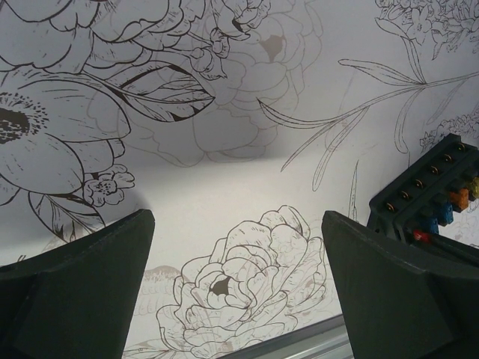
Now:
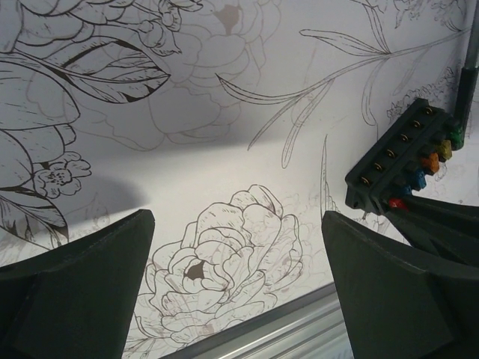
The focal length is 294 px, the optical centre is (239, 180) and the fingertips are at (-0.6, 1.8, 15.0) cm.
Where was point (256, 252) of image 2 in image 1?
[281, 272]
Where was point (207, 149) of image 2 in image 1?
[243, 169]
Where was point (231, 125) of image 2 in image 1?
[267, 146]
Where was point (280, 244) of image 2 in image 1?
[304, 266]
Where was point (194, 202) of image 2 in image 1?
[226, 219]
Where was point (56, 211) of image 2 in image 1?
[99, 219]
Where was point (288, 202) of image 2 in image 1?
[316, 224]
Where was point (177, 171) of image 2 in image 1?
[212, 188]
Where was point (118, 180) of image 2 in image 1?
[157, 193]
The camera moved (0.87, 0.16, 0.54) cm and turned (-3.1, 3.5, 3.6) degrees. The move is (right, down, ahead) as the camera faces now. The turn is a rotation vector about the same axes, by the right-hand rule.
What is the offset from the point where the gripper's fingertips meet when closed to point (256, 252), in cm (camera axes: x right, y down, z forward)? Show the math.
Match in image 1: (281, 272)
Lens distortion: small
Without the rotation = (281, 272) rotated by (3.1, -3.5, -3.6) degrees = (267, 252)
Shift in x = 267 - 256 = 11 px
Pixels from centre = 267 - 239 = 28 px
Depth = (focal length * move right - pixels from centre * move ahead) / shift = (294 * 0.87 - 28 * 0.54) / 11 = (255.78 - 15.12) / 11 = 240.66 / 11 = 21.9 cm
Right of the camera = (x - centre x) * depth / focal length = (256 - 239) * 21.9 / 294 = 1.3 cm
Down from the camera = (y - centre y) * depth / focal length = (252 - 180) * 21.9 / 294 = 5.4 cm
Offset = (right, down, depth) - fingertips = (1.3, 5.4, 21.9) - (-0.6, 1.8, 15.0) = (1.9, 3.6, 6.9) cm
Between the fingers? no
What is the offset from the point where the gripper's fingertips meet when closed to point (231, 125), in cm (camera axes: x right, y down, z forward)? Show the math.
Match in image 1: (267, 146)
Lens distortion: small
Without the rotation = (267, 146) rotated by (3.1, -3.5, -3.6) degrees = (246, 129)
Shift in x = 246 - 231 = 15 px
Pixels from centre = 246 - 239 = 7 px
Depth = (focal length * move right - pixels from centre * move ahead) / shift = (294 * 0.87 - 7 * 0.54) / 15 = (255.78 - 3.78) / 15 = 252 / 15 = 16.8 cm
Right of the camera = (x - centre x) * depth / focal length = (231 - 239) * 16.8 / 294 = -0.5 cm
Down from the camera = (y - centre y) * depth / focal length = (125 - 180) * 16.8 / 294 = -3.1 cm
Offset = (right, down, depth) - fingertips = (-0.5, -3.1, 16.8) - (-0.6, 1.8, 15.0) = (0.1, -4.9, 1.8) cm
Between the fingers? no
